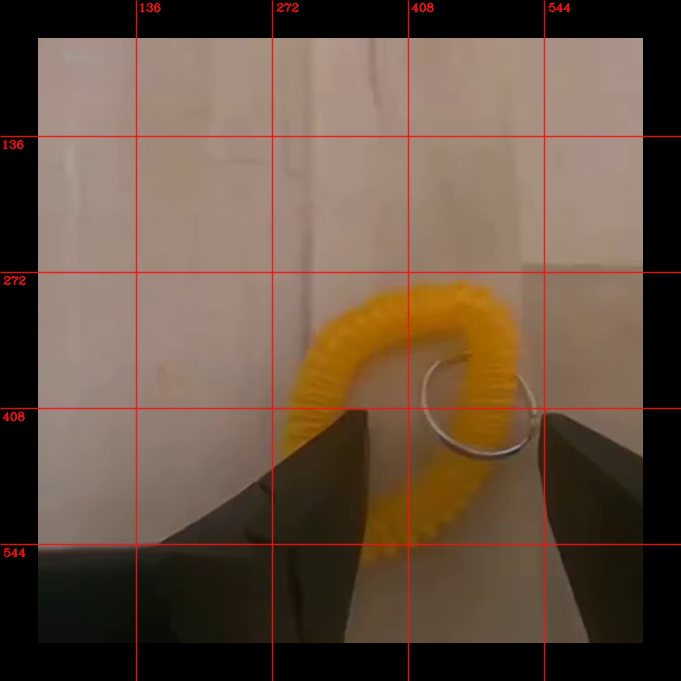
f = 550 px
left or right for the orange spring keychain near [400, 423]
left

